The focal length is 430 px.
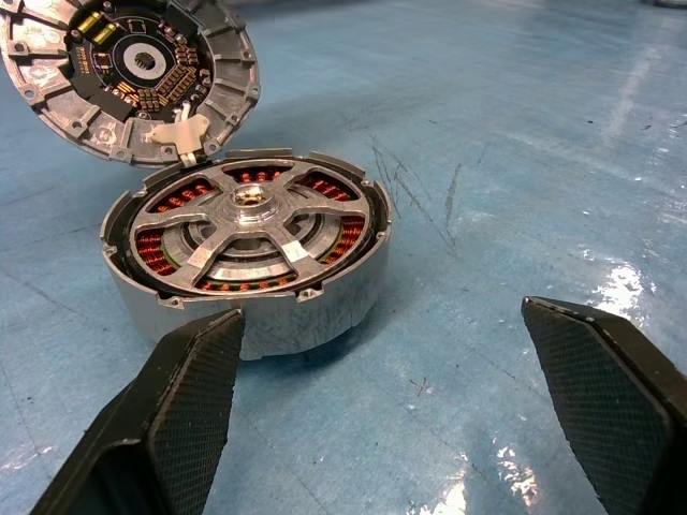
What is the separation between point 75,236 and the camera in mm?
181

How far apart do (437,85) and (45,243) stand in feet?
0.996

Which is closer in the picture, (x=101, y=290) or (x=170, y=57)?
(x=101, y=290)

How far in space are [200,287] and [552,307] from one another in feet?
0.296

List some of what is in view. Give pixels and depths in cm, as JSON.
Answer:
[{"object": "spoked rotor", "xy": [252, 220], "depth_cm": 13.5}, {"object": "housing", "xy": [259, 323], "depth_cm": 11.1}]

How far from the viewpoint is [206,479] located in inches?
3.19

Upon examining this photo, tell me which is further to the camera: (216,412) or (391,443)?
(391,443)

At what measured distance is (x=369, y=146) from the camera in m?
0.258

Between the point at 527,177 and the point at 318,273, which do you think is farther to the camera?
the point at 527,177

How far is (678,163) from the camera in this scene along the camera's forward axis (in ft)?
0.845

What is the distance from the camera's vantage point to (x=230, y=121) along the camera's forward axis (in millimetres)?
177

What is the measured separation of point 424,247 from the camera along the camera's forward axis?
183 millimetres

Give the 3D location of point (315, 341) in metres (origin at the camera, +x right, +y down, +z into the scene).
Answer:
(-0.008, 0.023, 0.122)

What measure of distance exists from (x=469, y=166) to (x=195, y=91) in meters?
0.151

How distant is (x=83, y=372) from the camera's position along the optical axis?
12.8cm

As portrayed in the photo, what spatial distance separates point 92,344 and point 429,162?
0.626 feet

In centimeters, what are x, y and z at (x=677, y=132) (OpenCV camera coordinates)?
(23.8, -9.3, 29.5)

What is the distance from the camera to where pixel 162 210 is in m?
0.146
